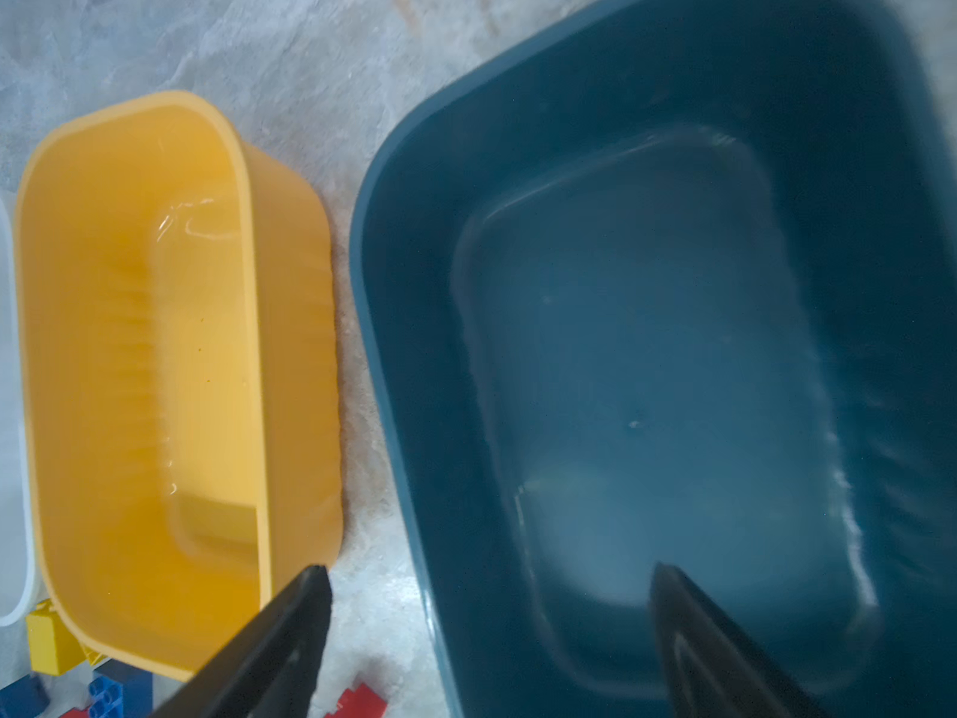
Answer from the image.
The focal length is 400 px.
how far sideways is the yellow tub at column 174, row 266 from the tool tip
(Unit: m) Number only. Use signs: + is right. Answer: -0.201
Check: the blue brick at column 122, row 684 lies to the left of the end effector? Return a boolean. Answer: true
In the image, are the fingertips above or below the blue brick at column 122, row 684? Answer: above
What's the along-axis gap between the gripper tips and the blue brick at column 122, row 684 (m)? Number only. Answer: 0.094
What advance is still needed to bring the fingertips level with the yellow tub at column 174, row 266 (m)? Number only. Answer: 0.198
